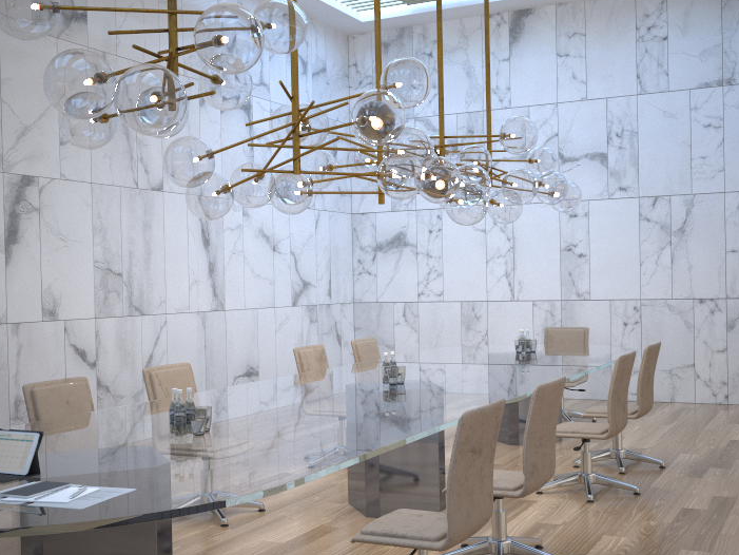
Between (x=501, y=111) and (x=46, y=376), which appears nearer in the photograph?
(x=46, y=376)

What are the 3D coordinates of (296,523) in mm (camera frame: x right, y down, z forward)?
(-462, 1569, 5947)

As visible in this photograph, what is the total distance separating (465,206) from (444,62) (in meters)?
7.16

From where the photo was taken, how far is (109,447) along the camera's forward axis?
13.4ft

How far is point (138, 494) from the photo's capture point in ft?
10.3

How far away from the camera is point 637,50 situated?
1134cm

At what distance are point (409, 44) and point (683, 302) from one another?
5.02 meters

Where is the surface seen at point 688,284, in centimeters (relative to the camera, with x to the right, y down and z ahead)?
(383, 8, 1107)

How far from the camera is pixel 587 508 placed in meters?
6.13

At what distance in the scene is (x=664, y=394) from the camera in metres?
11.2

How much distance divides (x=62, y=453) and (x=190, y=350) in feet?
19.8

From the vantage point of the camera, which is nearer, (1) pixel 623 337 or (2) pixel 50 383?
(2) pixel 50 383

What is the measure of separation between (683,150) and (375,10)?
6118mm

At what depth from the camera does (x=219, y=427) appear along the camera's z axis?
456cm

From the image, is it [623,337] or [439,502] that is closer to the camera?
[439,502]

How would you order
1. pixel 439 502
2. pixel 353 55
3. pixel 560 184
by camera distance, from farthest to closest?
pixel 353 55
pixel 560 184
pixel 439 502

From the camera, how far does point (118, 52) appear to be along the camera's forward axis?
912cm

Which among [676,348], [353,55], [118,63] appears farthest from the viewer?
[353,55]

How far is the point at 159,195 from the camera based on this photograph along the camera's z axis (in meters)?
9.60

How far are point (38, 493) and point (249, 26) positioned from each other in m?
1.92

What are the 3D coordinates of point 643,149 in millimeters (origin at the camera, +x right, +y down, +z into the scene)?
(3342, -1562, 11312)

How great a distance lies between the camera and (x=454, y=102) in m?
12.5

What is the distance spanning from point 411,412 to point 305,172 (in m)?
1.50
